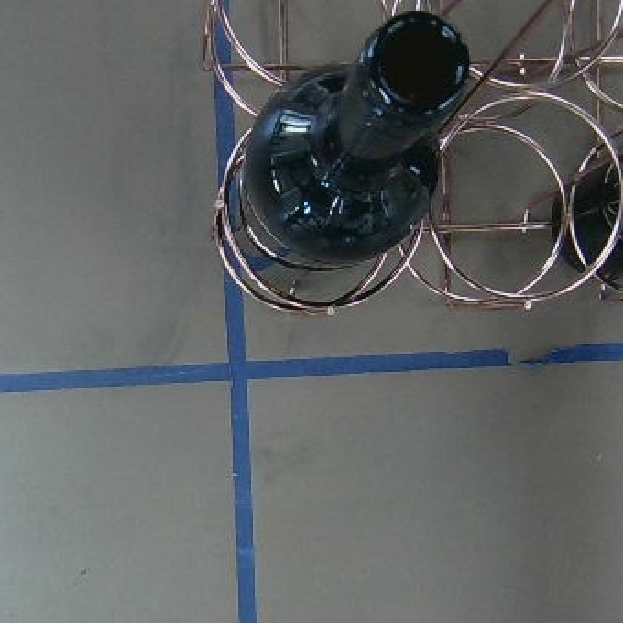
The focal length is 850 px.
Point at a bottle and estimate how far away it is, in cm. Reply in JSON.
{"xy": [343, 154], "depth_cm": 27.2}
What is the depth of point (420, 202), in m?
0.302
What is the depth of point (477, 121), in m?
0.446
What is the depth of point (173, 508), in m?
0.480
